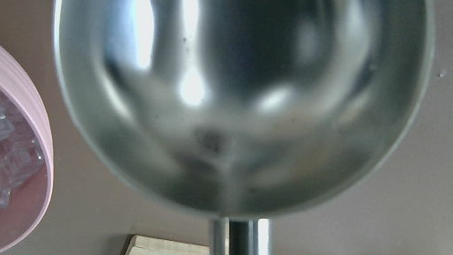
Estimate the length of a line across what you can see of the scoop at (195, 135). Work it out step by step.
True size ≈ 8.2 cm
Edge pixels: (84, 135), (401, 135)
Size in the image = 401 - 84 = 317 px
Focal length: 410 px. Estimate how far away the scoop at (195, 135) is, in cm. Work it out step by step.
Distance from the camera = focal length × true size / size in the image = 410 × 8.2 / 317 = 10.6 cm
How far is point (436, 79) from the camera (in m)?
0.369
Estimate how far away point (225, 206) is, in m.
0.081
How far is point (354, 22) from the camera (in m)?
0.108
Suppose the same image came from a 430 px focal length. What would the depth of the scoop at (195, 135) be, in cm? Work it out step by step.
Distance from the camera = focal length × true size / size in the image = 430 × 8.2 / 317 = 11.1 cm
